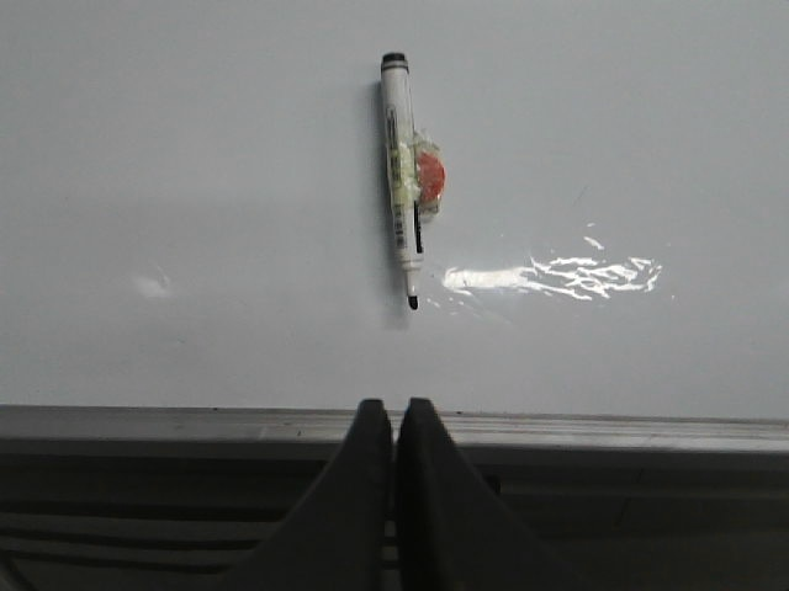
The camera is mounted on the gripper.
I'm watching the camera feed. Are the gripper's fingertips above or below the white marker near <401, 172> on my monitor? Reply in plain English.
In the camera image, the gripper's fingertips are below the white marker near <401, 172>.
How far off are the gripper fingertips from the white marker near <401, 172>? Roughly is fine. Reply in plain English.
My estimate: 0.22 m.
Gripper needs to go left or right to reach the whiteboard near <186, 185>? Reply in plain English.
Left, I think.
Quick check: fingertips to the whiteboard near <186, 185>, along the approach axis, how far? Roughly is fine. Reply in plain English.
Around 0.24 m forward.
